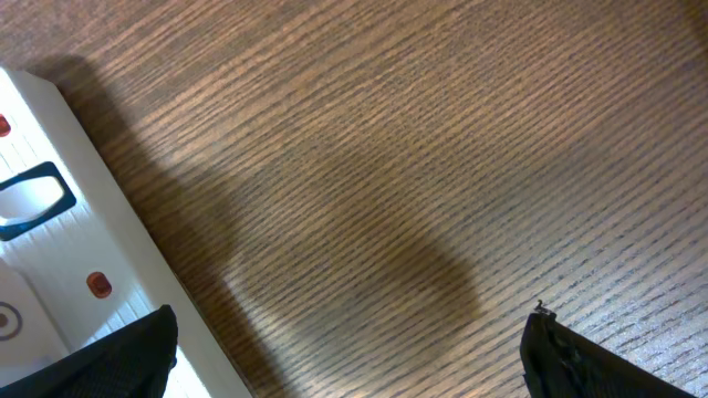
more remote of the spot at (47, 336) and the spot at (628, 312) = spot at (628, 312)
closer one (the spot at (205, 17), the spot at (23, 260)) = spot at (23, 260)
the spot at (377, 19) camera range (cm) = 11.5
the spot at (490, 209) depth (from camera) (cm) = 11.3
